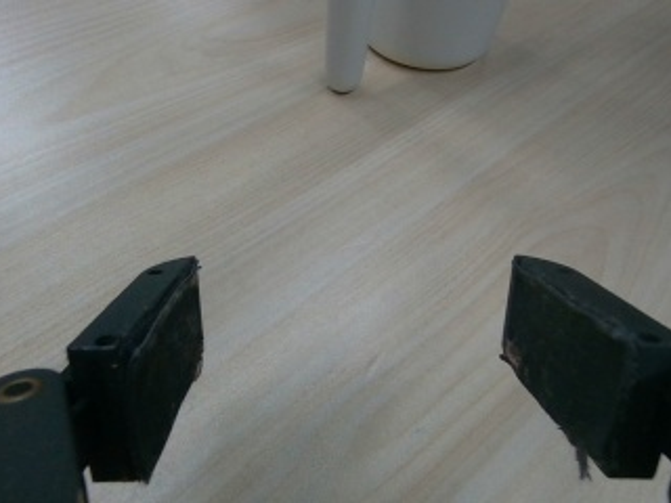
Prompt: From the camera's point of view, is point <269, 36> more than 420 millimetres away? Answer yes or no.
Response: No.

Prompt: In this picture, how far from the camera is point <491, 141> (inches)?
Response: I'd say 8 inches.

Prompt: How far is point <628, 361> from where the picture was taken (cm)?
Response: 7 centimetres or so.

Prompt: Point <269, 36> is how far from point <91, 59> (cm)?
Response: Roughly 9 centimetres in a straight line.

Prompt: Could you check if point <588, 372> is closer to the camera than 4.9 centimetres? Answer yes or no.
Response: No.

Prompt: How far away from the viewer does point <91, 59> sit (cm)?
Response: The camera is 21 centimetres from point <91, 59>.

